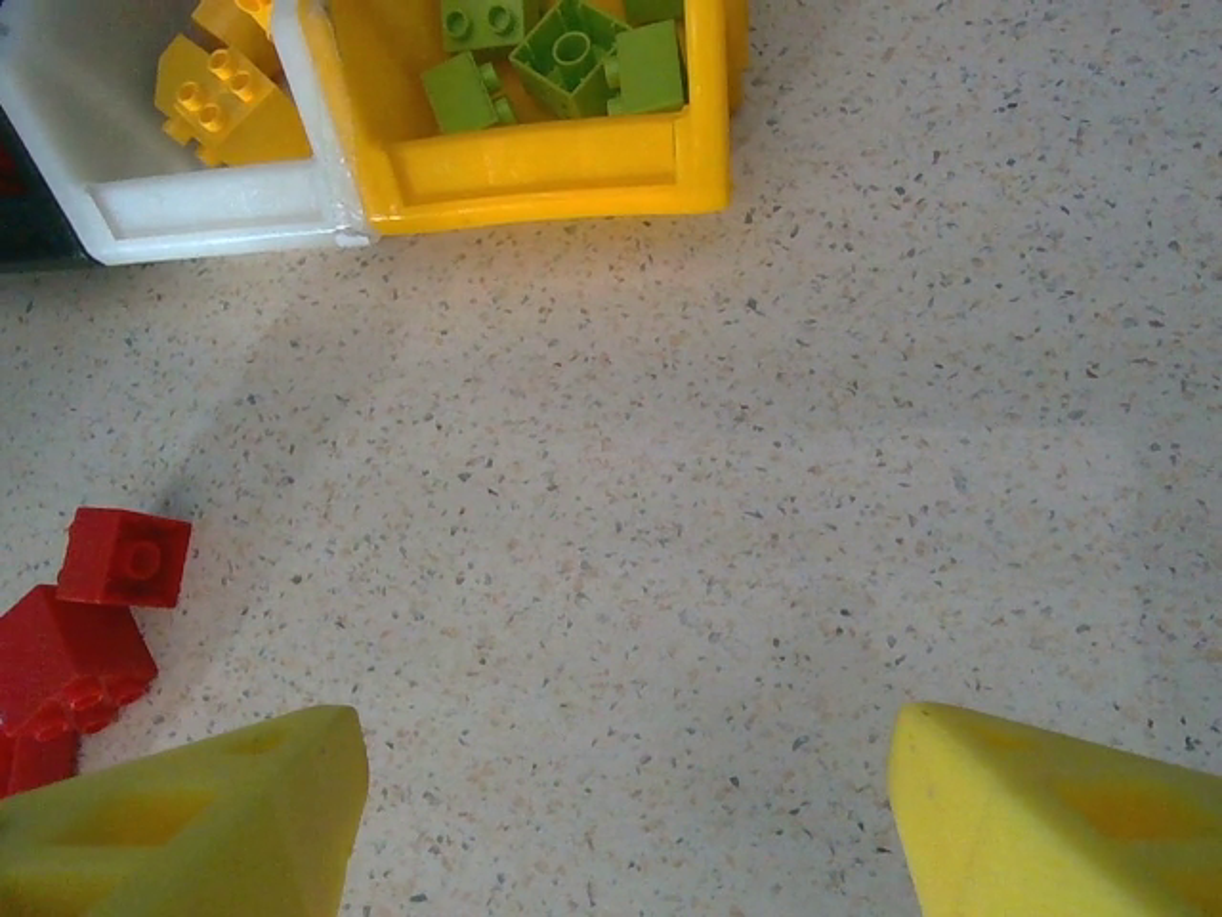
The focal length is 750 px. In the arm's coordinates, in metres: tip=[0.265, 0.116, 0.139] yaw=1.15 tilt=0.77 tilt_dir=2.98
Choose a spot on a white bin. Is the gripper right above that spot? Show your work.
White bin: at (138, 195)
Where the gripper would land: (736, 708)
Gap right in the picture ≈ -0.196 m
Gap up in the picture ≈ 0.175 m
Picture right, in the arm's axes = (cos(yaw), sin(yaw)) = (cos(1.15), sin(1.15)) = (0.408, 0.913)
Picture up, in the arm's axes = (-sin(yaw), cos(yaw)) = (-0.913, 0.408)
Move = gap right · picture right + gap up · picture up = -0.196 · (0.408, 0.913) + 0.175 · (-0.913, 0.408) = (-0.240, -0.108) m
Target = tip + move = (0.265, 0.116) + (-0.240, -0.108) = (0.025, 0.008) m
Distance to move = √((-0.240)² + (-0.108)²) = 0.263 m
Lined up (within 0.02 m)? 0.263 ≥ 0.02, so no
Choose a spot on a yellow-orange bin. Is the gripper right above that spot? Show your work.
Yellow-orange bin: at (426, 180)
Where the gripper would land: (736, 708)
Gap right in the picture ≈ -0.083 m
Gap up in the picture ≈ 0.161 m
Picture right, in the arm's axes = (cos(yaw), sin(yaw)) = (cos(1.15), sin(1.15)) = (0.408, 0.913)
Picture up, in the arm's axes = (-sin(yaw), cos(yaw)) = (-0.913, 0.408)
Move = gap right · picture right + gap up · picture up = -0.083 · (0.408, 0.913) + 0.161 · (-0.913, 0.408) = (-0.181, -0.010) m
Target = tip + move = (0.265, 0.116) + (-0.181, -0.010) = (0.084, 0.106) m
Distance to move = √((-0.181)² + (-0.010)²) = 0.181 m
Lined up (within 0.02 m)? 0.181 ≥ 0.02, so no
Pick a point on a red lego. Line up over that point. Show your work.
Red lego: at (125, 558)
Where the gripper would land: (736, 708)
Gap right in the picture ≈ -0.200 m
Gap up in the picture ≈ 0.050 m
Picture right, in the arm's axes = (cos(yaw), sin(yaw)) = (cos(1.15), sin(1.15)) = (0.408, 0.913)
Picture up, in the arm's axes = (-sin(yaw), cos(yaw)) = (-0.913, 0.408)
Move = gap right · picture right + gap up · picture up = -0.200 · (0.408, 0.913) + 0.050 · (-0.913, 0.408) = (-0.127, -0.162) m
Target = tip + move = (0.265, 0.116) + (-0.127, -0.162) = (0.138, -0.046) m
Distance to move = √((-0.127)² + (-0.162)²) = 0.206 m
Lined up already (within 0.02 m)? 0.206 ≥ 0.02, so no
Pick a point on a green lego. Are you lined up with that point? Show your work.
Green lego: at (461, 86)
Where the gripper would land: (736, 708)
Gap right in the picture ≈ -0.074 m
Gap up in the picture ≈ 0.197 m
Picture right, in the arm's axes = (cos(yaw), sin(yaw)) = (cos(1.15), sin(1.15)) = (0.408, 0.913)
Picture up, in the arm's axes = (-sin(yaw), cos(yaw)) = (-0.913, 0.408)
Move = gap right · picture right + gap up · picture up = -0.074 · (0.408, 0.913) + 0.197 · (-0.913, 0.408) = (-0.210, 0.013) m
Target = tip + move = (0.265, 0.116) + (-0.210, 0.013) = (0.055, 0.129) m
Distance to move = √((-0.210)² + 0.013²) = 0.210 m
Lined up (within 0.02 m)? 0.210 ≥ 0.02, so no
